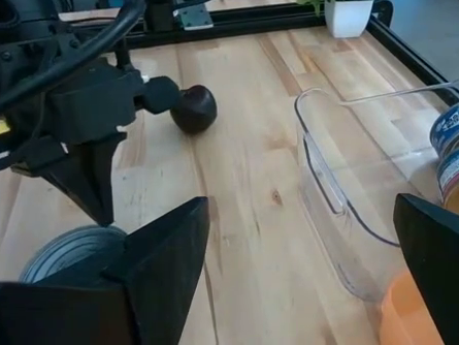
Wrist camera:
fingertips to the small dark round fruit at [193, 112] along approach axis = 0.282 meters
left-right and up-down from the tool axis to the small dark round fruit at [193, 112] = left 0.108 meters, down 0.032 meters
